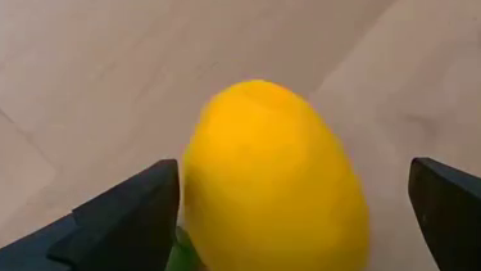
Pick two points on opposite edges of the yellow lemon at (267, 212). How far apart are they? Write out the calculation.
Physical size ≈ 4.6 cm
Edge pixels: (196, 248), (352, 170)
Size in pixels = √((352 − 196)² + (248 − 170)²) = 174 px
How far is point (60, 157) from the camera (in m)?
0.142
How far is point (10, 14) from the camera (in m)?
0.162
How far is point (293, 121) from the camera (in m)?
0.107
